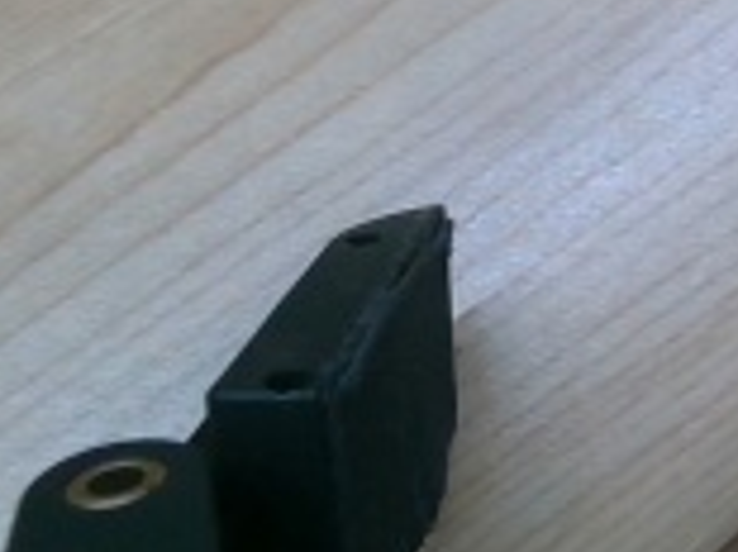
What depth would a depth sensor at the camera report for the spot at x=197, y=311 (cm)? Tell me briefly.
Approximately 11.8 cm.
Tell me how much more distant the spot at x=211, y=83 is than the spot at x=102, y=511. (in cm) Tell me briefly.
by 5.9 cm
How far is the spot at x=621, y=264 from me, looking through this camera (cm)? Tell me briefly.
11.0 cm.
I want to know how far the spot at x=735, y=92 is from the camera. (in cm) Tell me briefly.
Estimated at 11.4 cm.
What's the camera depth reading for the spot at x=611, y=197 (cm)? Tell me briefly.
11.3 cm from the camera.
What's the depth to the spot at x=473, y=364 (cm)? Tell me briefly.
Maybe 11.0 cm.
